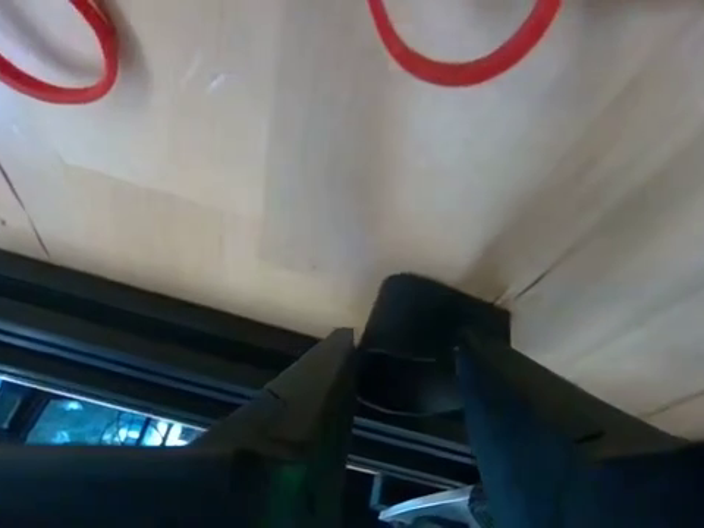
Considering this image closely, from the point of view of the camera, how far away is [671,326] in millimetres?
107

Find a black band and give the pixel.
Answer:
(408, 317)

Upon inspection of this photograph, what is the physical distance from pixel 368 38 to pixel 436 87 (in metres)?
0.012

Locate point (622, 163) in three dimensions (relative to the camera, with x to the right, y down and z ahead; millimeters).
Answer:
(43, -16, 73)

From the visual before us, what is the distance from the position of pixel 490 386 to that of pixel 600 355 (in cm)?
6.0

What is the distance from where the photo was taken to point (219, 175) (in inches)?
3.82

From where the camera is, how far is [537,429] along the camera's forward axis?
6.6 cm

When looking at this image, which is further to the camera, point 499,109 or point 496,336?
point 496,336

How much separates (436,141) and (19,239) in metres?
0.127

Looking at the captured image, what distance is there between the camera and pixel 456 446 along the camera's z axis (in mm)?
143

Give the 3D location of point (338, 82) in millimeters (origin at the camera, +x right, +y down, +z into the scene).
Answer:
(-2, -28, 73)

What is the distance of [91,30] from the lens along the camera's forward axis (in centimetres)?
7.4

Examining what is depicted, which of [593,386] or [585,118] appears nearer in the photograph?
[585,118]

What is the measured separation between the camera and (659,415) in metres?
0.148

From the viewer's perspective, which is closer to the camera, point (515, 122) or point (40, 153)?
point (515, 122)

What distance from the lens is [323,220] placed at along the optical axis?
0.335ft

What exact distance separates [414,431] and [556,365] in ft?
0.150

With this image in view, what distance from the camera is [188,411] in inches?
6.46
